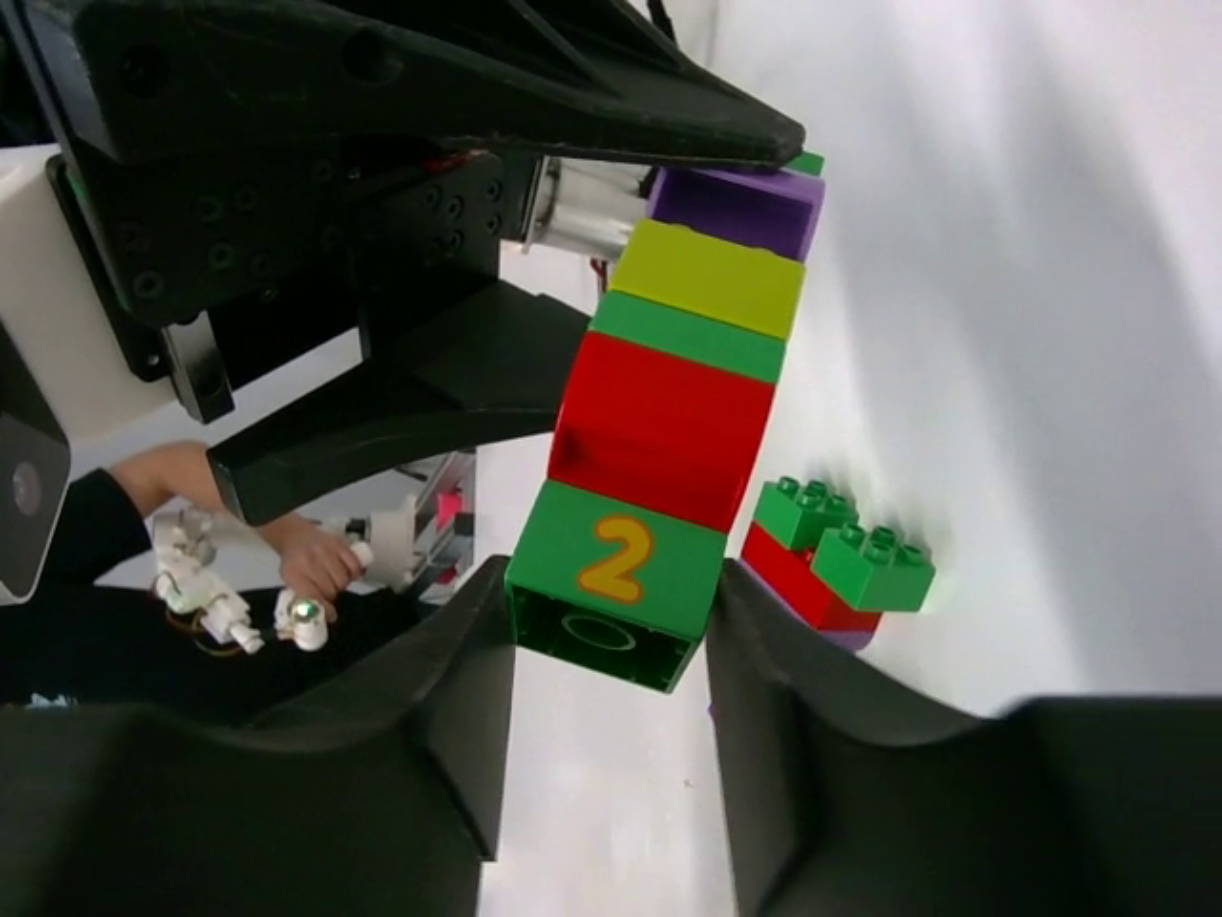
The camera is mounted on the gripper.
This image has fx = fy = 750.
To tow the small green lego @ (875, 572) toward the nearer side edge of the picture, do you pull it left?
no
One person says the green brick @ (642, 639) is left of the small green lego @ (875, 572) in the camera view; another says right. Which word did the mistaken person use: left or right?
right
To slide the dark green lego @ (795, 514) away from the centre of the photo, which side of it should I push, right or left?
left
